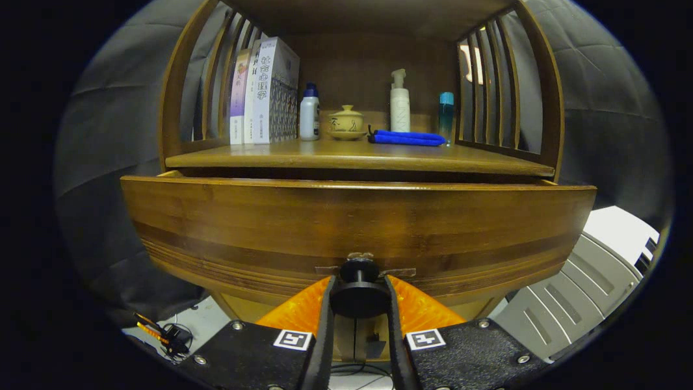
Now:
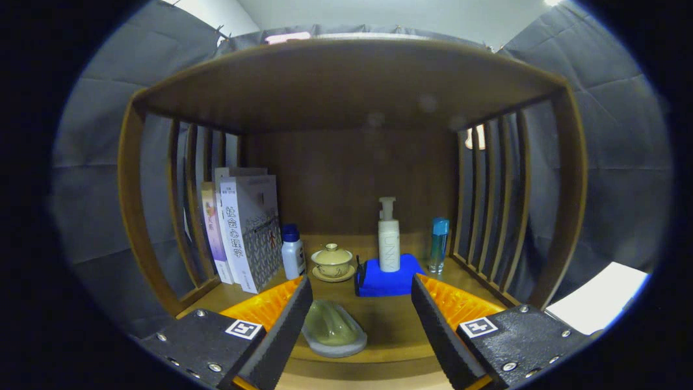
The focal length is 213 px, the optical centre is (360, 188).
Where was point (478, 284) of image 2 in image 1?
[485, 151]
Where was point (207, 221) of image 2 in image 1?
[235, 79]
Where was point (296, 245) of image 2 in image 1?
[315, 100]
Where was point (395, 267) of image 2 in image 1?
[406, 130]
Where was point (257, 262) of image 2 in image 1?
[275, 111]
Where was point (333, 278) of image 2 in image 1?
[346, 132]
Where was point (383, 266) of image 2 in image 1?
[394, 128]
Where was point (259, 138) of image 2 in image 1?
[286, 38]
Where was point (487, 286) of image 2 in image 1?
[495, 150]
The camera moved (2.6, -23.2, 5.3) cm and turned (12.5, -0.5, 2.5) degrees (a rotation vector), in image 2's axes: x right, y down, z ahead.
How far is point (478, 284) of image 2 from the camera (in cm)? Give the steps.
Match in image 1: (485, 151)
Lens distortion: too large to triangulate
Estimated depth ≈ 33.4 cm
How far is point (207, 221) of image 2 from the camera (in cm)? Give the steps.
Match in image 1: (235, 79)
Lens distortion: too large to triangulate
Estimated depth ≈ 31.3 cm
